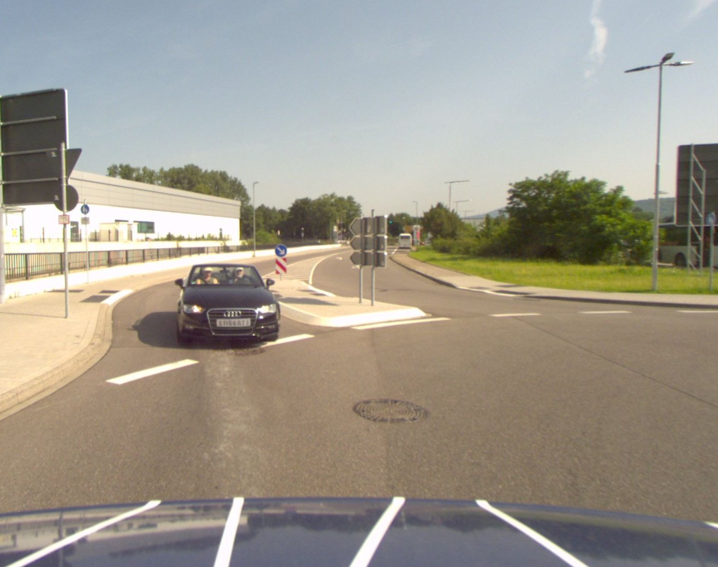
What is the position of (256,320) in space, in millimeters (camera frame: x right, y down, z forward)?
(-1684, 597, 7472)

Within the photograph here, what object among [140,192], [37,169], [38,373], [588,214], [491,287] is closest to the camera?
[38,373]

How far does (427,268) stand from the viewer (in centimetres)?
3661

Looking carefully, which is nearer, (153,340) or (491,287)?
(153,340)

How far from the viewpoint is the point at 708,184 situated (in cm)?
2542

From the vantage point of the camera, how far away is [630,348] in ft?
33.0

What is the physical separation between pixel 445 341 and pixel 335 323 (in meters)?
2.31

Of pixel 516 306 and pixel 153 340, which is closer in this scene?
pixel 153 340

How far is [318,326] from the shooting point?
34.0ft

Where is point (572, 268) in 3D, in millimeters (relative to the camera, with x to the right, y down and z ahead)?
(11714, -985, 31596)

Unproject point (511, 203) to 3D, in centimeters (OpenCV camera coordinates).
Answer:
(1170, -668, 4305)

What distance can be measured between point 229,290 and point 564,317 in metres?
9.49

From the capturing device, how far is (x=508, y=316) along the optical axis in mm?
14198

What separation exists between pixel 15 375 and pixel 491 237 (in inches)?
2151

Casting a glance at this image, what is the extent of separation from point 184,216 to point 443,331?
56081 mm

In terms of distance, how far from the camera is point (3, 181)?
1053 cm

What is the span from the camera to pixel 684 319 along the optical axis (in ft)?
49.0

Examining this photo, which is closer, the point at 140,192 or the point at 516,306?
the point at 516,306

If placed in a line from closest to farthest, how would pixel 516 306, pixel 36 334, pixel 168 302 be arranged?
pixel 36 334, pixel 168 302, pixel 516 306

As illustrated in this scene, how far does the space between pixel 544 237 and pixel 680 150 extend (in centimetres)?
1689

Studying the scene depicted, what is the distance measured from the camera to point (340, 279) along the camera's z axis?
2732 cm

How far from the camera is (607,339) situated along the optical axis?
11097 mm

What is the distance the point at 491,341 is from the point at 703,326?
6.35 metres
